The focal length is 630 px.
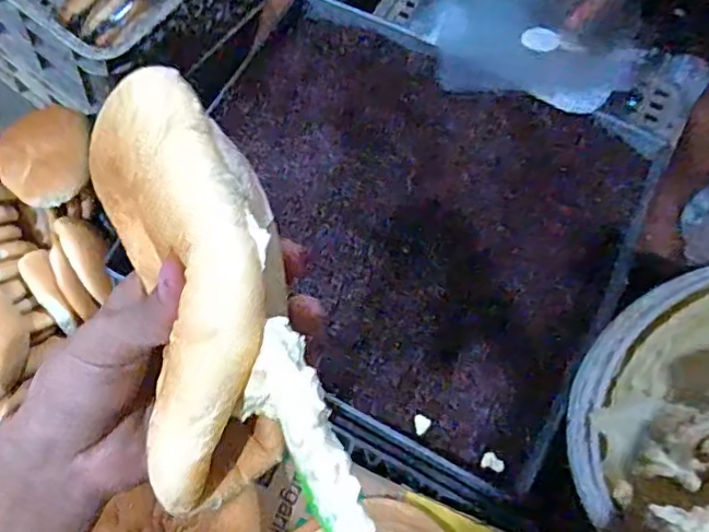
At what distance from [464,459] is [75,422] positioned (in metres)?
0.499

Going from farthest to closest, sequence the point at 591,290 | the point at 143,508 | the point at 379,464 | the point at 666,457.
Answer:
the point at 591,290 → the point at 379,464 → the point at 666,457 → the point at 143,508

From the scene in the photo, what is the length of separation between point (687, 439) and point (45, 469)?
516 millimetres

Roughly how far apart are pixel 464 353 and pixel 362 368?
0.105 meters

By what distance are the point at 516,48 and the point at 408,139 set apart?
196 millimetres

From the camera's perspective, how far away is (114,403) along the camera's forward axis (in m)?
0.214

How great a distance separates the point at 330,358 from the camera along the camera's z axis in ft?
2.142

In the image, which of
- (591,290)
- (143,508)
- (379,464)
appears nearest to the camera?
(143,508)

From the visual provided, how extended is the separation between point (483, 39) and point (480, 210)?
0.250 m

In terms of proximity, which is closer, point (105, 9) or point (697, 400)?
point (697, 400)

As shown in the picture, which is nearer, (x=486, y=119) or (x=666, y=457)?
(x=666, y=457)

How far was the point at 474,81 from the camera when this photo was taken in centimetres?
85.3

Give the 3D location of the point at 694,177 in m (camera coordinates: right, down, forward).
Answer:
(0.437, -0.111, 1.007)

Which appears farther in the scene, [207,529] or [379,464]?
[379,464]

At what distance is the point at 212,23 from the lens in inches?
39.34

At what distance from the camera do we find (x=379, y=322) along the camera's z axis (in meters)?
0.676

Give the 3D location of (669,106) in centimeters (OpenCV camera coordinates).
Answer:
(39.8, -20.5, 99.6)

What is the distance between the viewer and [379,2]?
0.964 metres

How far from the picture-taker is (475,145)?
79.2cm

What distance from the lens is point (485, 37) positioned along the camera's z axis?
874 millimetres

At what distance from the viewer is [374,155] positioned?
75.6cm

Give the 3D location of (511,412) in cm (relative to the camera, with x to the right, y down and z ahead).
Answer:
(14.8, 14.9, 67.7)

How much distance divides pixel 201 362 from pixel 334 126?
62.6 cm
